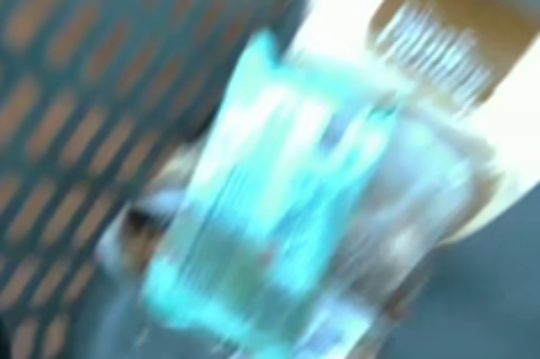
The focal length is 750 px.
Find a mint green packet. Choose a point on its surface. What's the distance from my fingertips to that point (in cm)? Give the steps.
Where the fingertips would meet: at (352, 344), depth ≈ 9.5 cm
Mint green packet: at (299, 136), depth ≈ 33.8 cm
Forward = object depth - fingertip depth = 33.8 - 9.5 = 24.3 cm
Right of the fingertips ≈ -2.6 cm
Down from the fingertips ≈ -0.8 cm
Distance = sqrt(forward^2 + right^2 + down^2) = sqrt(24.3^2 + (-2.6)^2 + (-0.8)^2) = 24.5 cm
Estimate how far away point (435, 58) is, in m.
0.376
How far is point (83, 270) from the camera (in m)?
0.353
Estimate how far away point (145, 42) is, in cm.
29.0
